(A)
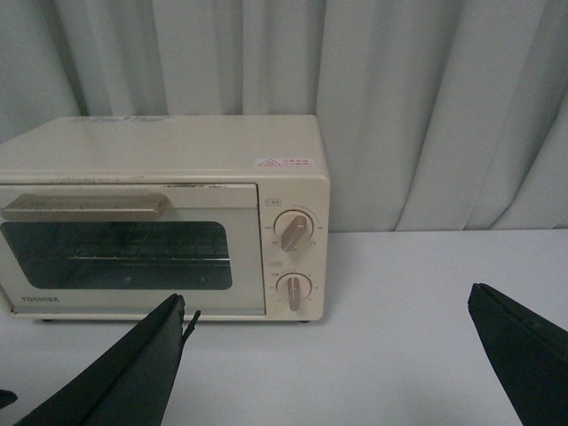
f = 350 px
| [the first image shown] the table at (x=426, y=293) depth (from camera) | 47.5 cm |
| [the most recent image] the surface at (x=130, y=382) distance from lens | 7.1 cm |
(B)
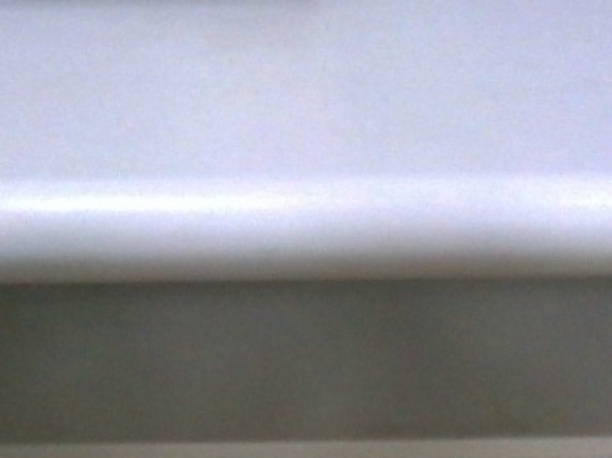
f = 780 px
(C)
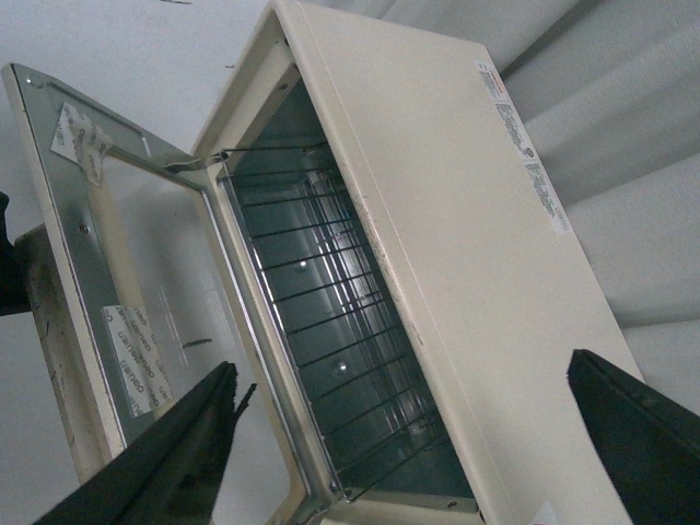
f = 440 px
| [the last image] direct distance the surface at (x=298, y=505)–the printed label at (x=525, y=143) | 31.6 cm |
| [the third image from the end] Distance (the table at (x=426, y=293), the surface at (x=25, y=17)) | 60.5 cm |
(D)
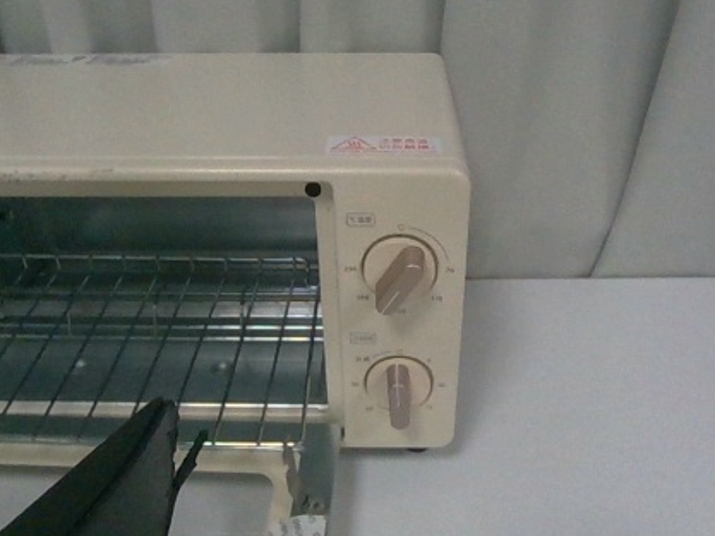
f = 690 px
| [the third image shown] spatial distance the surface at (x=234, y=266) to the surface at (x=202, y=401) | 26.0 cm |
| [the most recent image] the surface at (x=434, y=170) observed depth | 30.5 cm |
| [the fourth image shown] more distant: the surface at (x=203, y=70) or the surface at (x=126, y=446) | the surface at (x=203, y=70) |
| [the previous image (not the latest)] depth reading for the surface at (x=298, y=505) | 30.3 cm |
